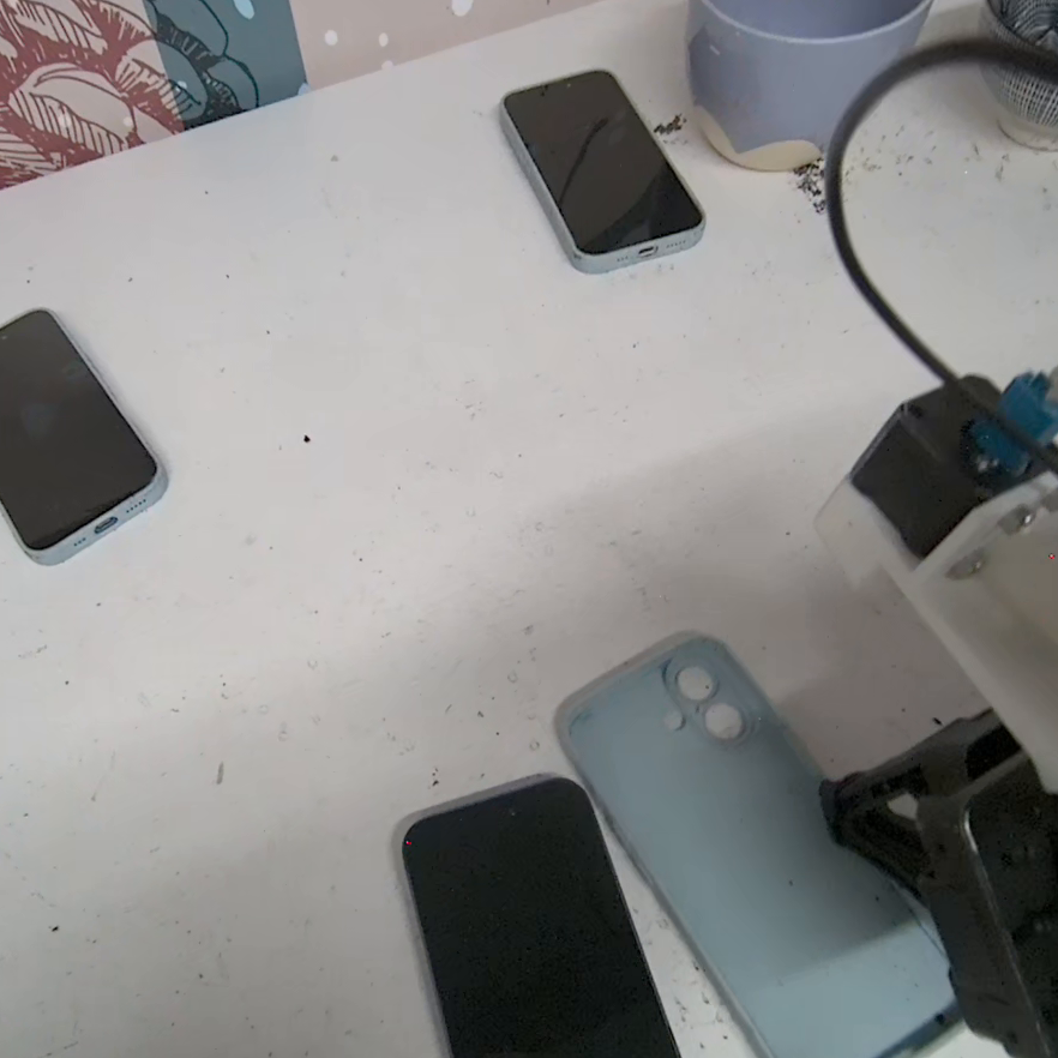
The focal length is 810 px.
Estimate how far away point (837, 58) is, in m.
0.385
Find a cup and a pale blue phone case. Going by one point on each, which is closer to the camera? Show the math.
Cup: pixel (848, 6), depth ~ 44.0 cm
Pale blue phone case: pixel (817, 947), depth ~ 27.6 cm
Depths: 27.6 < 44.0
Closer: pale blue phone case
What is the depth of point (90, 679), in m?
0.350
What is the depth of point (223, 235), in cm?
47.6
